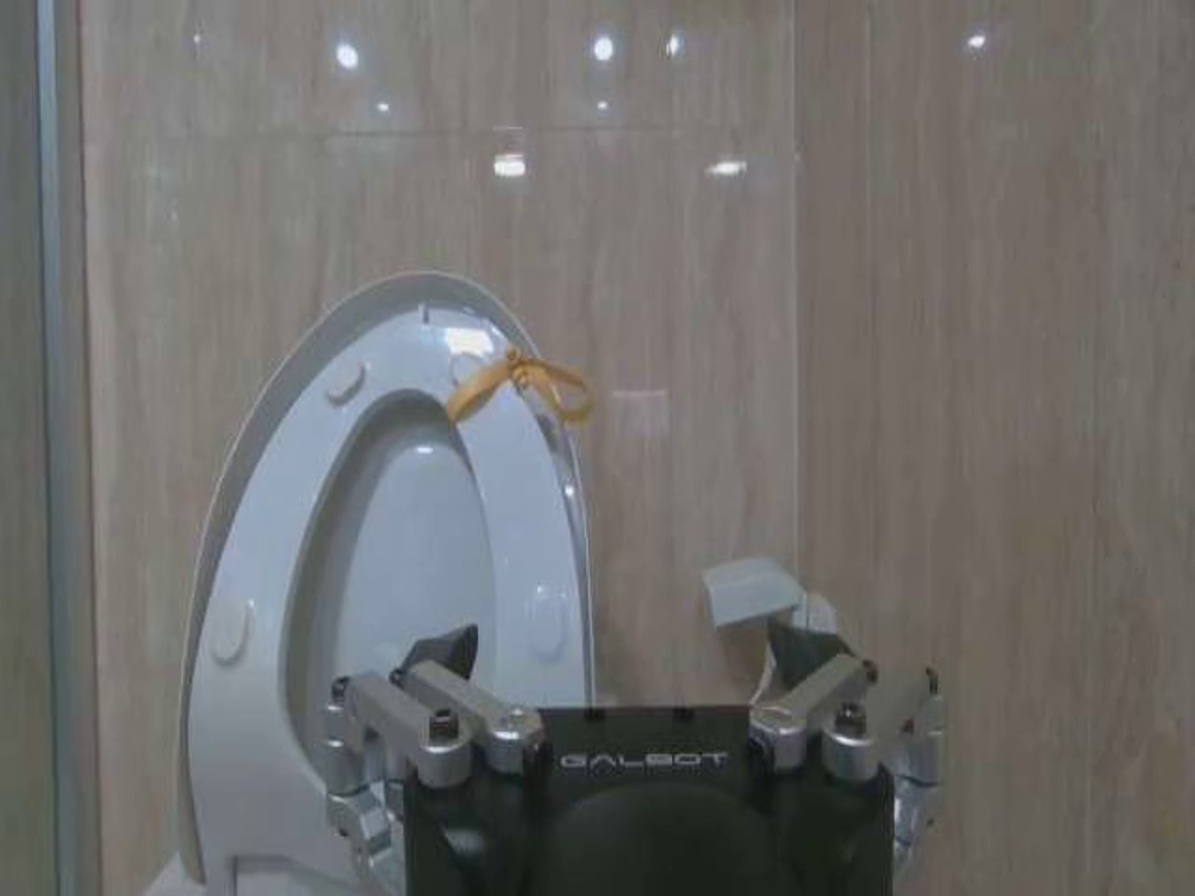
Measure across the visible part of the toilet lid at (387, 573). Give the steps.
Physical size ~ 38.8 cm
Opposite edges: (196, 580), (588, 566)
Size in pixels = sqrt((588 - 196)**2 + (580 - 566)**2) = 392 px
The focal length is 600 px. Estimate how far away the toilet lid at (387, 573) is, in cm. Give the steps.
Depth = focal length * physical size / size in pixels = 600 * 38.8 / 392 = 59.4 cm
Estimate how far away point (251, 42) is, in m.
0.905
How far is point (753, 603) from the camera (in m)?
0.778
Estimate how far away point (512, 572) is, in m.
0.568
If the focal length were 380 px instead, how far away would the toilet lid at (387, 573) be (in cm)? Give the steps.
Depth = focal length * physical size / size in pixels = 380 * 38.8 / 392 = 37.6 cm
